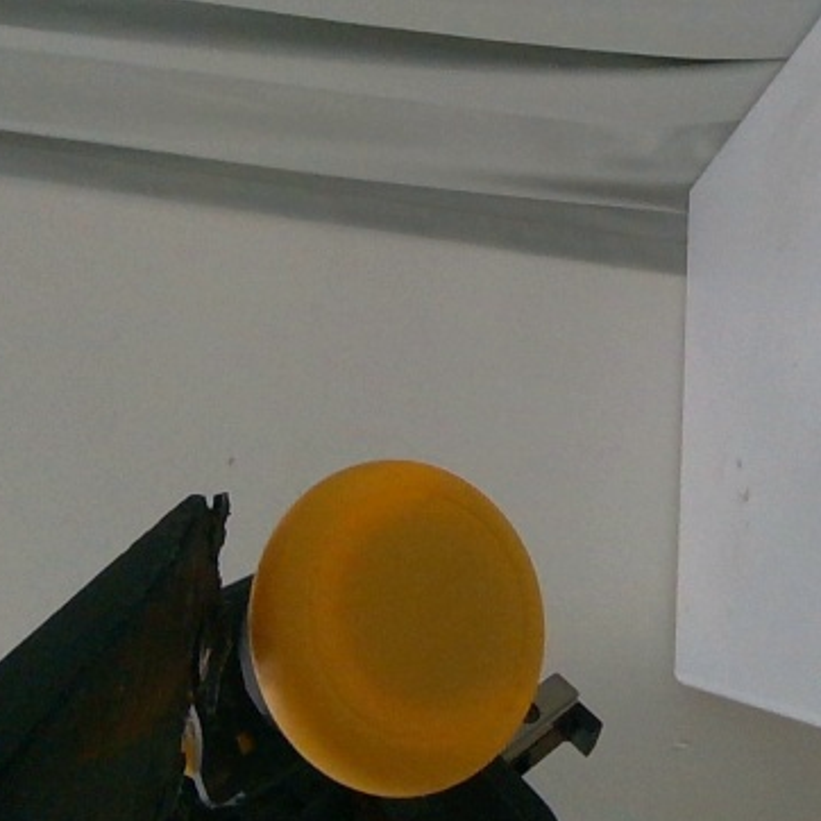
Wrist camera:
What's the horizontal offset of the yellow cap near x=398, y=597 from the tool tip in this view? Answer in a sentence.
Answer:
Relative to the jaws, the side-to-side position of the yellow cap near x=398, y=597 is 17 millimeters left.
